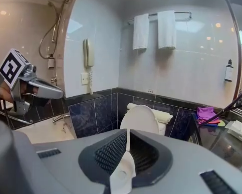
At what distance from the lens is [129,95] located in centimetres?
84.0

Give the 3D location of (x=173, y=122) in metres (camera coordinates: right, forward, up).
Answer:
(0.490, 0.598, -0.254)

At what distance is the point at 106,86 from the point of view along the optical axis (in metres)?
0.771

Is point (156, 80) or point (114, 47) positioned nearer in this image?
point (156, 80)

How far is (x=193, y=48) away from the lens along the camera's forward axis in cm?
35.8

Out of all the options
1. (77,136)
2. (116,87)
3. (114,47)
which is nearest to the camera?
(77,136)

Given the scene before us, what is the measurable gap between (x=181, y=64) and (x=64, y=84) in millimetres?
886

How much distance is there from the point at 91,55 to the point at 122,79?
1.448 feet

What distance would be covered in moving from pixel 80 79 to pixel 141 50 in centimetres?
60.1

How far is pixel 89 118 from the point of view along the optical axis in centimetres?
70.0

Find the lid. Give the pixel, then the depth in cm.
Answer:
(140, 117), 58.6 cm

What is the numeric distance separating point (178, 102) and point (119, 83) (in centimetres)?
64.3

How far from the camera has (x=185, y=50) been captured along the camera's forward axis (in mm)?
403

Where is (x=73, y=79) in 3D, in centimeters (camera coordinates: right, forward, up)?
(-34.7, 50.7, 12.3)

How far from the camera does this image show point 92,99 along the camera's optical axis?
0.681m

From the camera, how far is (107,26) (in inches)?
22.15

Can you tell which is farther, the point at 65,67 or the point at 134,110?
the point at 134,110

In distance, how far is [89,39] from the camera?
49.7 centimetres
